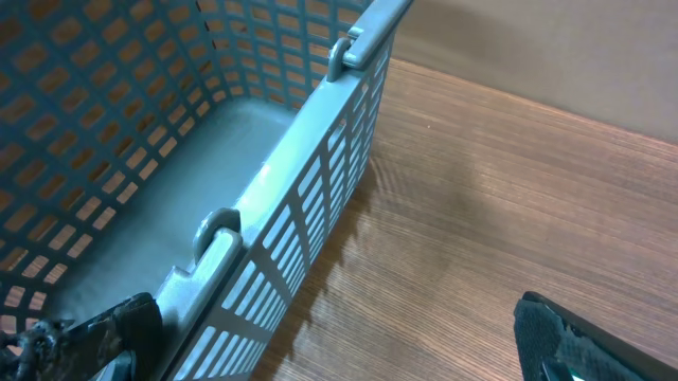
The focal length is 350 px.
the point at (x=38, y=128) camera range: 287 mm
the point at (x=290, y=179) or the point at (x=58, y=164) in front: the point at (x=290, y=179)
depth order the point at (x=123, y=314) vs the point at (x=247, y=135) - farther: the point at (x=247, y=135)
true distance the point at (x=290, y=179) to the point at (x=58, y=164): 293 mm
